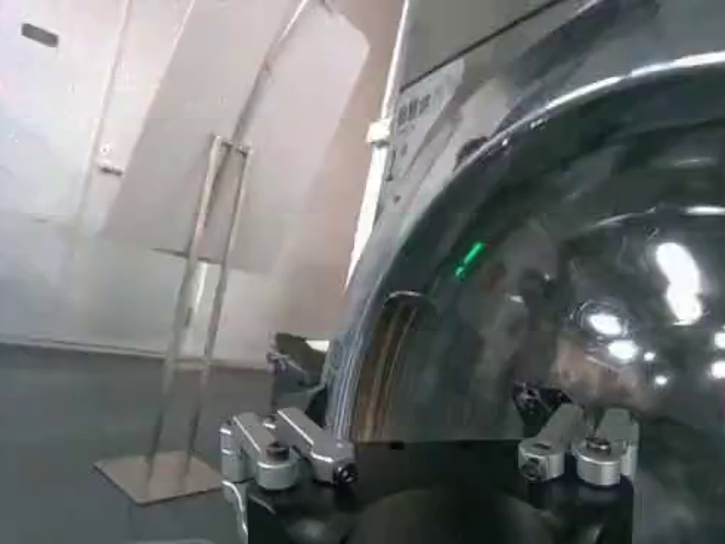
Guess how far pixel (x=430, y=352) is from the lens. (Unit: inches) 15.9 in
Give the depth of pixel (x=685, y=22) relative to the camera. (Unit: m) 0.228 m
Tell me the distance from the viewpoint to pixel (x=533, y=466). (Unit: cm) 14.0 cm
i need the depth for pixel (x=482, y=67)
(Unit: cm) 42.8 cm
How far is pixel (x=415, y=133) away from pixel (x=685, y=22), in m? 0.303 m
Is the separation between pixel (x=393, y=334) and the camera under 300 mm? nope
